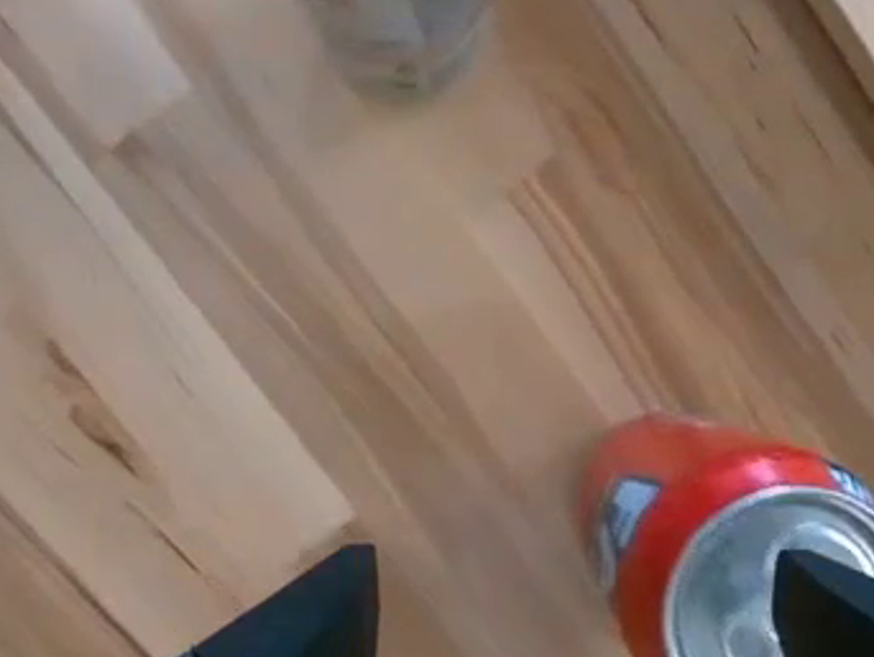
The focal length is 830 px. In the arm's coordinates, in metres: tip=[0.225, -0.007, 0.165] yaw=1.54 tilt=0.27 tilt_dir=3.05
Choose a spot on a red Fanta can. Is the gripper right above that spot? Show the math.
Red Fanta can: pixel (739, 579)
Where the gripper would land: (542, 443)
Offset right in the image ≈ 0.036 m
Offset up in the image ≈ -0.017 m
Image right, in the arm's axes = (cos(yaw), sin(yaw)) = (cos(1.54), sin(1.54)) = (0.031, 1.000)
Image up, in the arm's axes = (-sin(yaw), cos(yaw)) = (-1.000, 0.031)
Move = offset right · image right + offset up · image up = 0.036 · (0.031, 1.000) + (-0.017) · (-1.000, 0.031) = (0.018, 0.035) m
New position = tip + move = (0.225, -0.007) + (0.018, 0.035) = (0.243, 0.028) m
Distance to move = √(0.018² + 0.035²) = 0.039 m
Lined up (within 0.02 m)? 0.039 ≥ 0.02, so no
